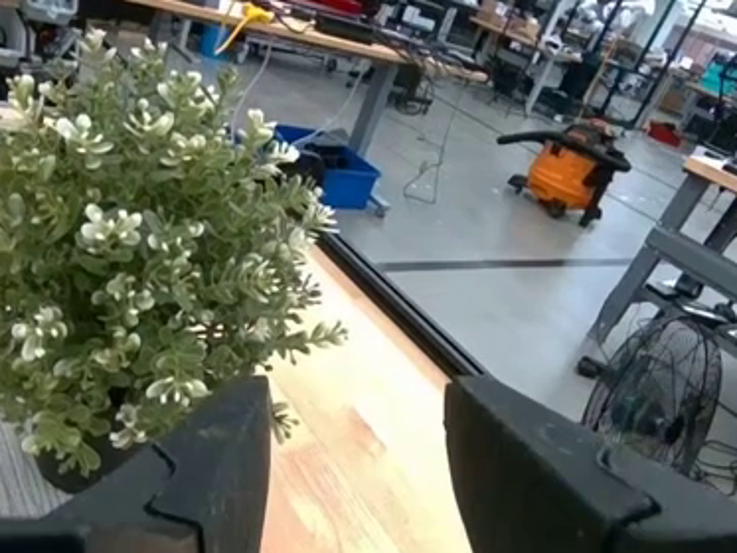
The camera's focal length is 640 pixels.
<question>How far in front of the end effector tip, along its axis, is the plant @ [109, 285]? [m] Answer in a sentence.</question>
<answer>Measured along the approach axis, the fingertips are short of the plant @ [109, 285] by 0.114 meters.</answer>
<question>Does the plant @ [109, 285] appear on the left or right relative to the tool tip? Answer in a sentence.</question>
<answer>Relative to the gripper, the plant @ [109, 285] is on the left.</answer>
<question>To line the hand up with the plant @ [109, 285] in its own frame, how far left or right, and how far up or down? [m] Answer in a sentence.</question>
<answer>The alignment correction needed for the plant @ [109, 285] in the end effector's frame is 0.076 meters left and 0.025 meters down.</answer>
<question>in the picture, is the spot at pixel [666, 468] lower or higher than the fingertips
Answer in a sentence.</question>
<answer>The spot at pixel [666, 468] is lower in the picture.</answer>
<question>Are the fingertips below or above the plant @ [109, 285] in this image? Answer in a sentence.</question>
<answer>In the image, the fingertips are below the plant @ [109, 285].</answer>
